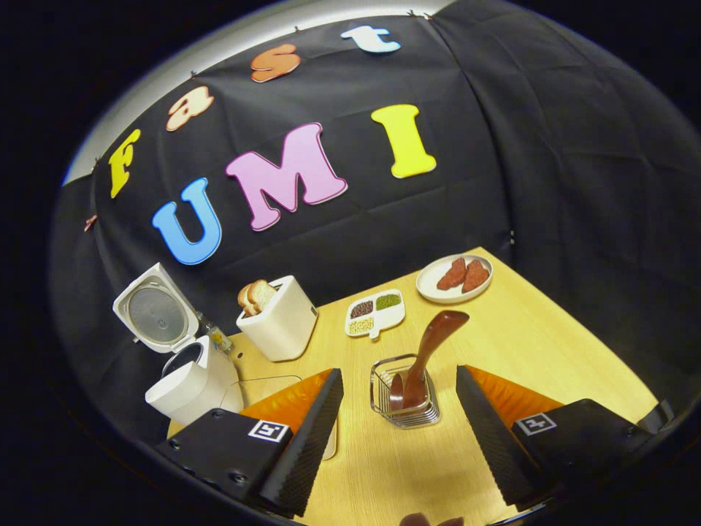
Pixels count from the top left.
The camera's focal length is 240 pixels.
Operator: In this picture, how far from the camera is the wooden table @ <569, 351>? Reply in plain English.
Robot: Looks like 210 millimeters.
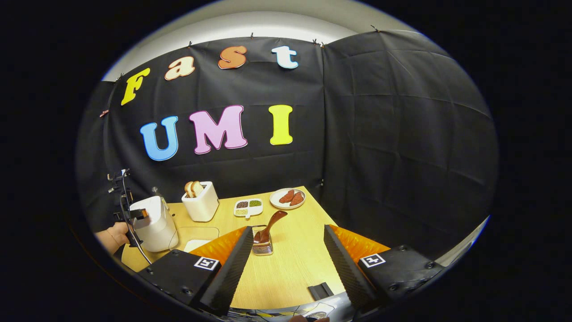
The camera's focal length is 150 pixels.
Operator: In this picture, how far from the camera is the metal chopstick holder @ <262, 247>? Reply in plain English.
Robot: Looks like 373 millimeters.
